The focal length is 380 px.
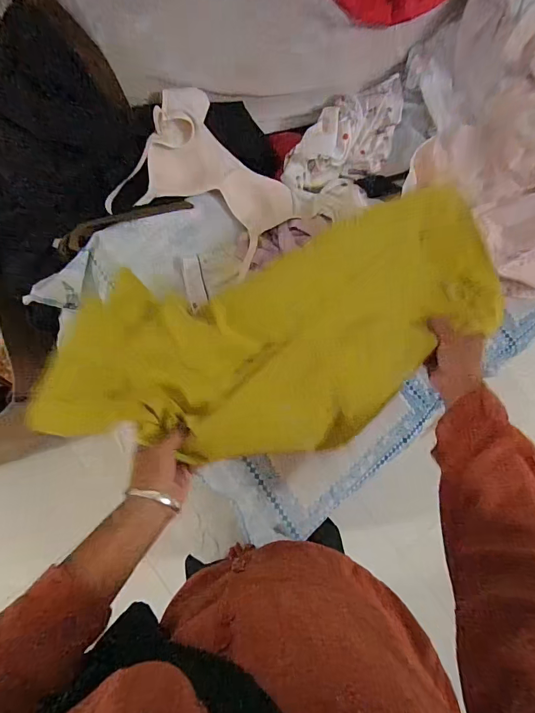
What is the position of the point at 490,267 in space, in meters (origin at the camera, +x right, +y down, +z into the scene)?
(0.317, -0.127, 0.540)

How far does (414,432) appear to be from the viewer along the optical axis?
61.9 cm

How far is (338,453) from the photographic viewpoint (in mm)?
566

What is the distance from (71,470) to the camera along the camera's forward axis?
156.6cm

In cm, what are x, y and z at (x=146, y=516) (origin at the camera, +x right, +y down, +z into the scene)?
(-11.9, 15.7, 37.3)

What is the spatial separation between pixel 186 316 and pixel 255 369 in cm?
11.1

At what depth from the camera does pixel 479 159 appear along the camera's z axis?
0.707 meters

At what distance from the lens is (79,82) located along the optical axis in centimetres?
60.2

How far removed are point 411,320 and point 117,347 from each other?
37.6 cm

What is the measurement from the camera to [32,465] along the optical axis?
1.477m

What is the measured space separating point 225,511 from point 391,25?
3.197 feet

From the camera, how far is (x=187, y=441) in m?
0.425

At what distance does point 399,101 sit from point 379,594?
0.869m

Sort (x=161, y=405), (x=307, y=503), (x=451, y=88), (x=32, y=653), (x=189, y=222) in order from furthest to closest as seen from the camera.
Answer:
(x=451, y=88)
(x=189, y=222)
(x=307, y=503)
(x=161, y=405)
(x=32, y=653)

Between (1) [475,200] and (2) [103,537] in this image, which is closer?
(2) [103,537]

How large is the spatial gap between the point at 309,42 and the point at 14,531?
1822 mm

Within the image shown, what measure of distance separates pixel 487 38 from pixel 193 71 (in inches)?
23.09

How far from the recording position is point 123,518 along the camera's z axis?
364mm

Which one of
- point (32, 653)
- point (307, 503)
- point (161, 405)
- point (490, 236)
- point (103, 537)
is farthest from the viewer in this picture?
point (490, 236)

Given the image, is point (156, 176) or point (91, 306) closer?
point (91, 306)

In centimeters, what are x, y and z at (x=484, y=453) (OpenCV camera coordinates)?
(21.6, 9.7, 37.8)

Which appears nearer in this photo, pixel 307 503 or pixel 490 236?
pixel 307 503

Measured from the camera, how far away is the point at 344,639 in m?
0.264
